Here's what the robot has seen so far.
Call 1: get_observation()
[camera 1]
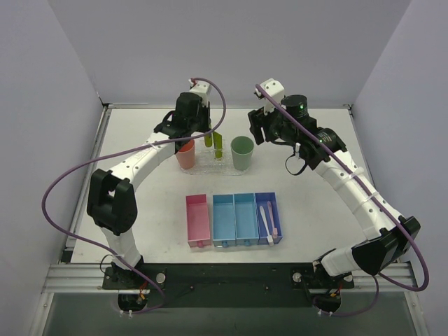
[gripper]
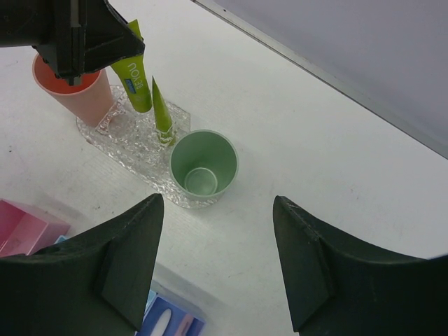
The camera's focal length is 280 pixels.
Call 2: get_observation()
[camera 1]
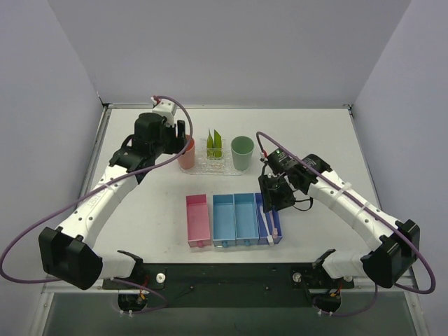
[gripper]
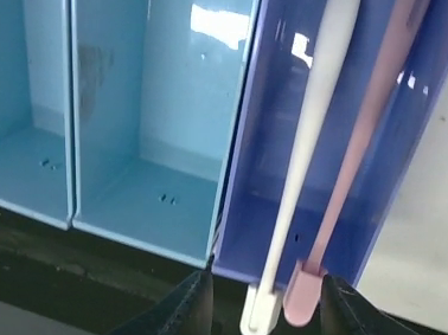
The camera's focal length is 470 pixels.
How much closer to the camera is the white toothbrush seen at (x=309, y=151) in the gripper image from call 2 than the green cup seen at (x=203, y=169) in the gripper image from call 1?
24.7 centimetres.
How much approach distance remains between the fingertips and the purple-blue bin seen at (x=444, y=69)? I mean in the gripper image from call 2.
7.1 centimetres.
